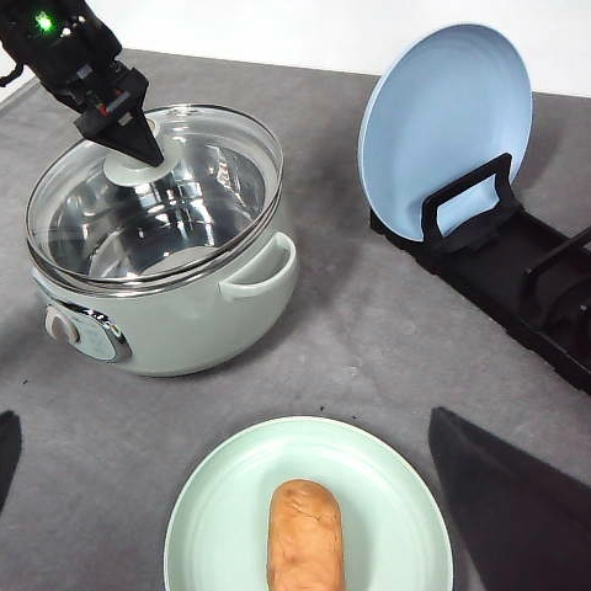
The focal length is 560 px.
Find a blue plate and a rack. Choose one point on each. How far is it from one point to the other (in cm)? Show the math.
Blue plate: pixel (451, 107), depth ~ 54.1 cm
Rack: pixel (491, 261), depth ~ 54.4 cm
Offset across the image ~ 15.4 cm
Depth offset = 54.4 - 54.1 = 0.3 cm
Straight-line distance = sqrt(offset across the image**2 + depth offset**2) = sqrt(15.4**2 + 0.3**2) = 15.4 cm
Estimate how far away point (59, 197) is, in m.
0.556
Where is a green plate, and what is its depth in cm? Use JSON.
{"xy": [395, 538], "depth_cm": 40.0}
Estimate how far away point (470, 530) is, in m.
0.099
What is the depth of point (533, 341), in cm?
47.4
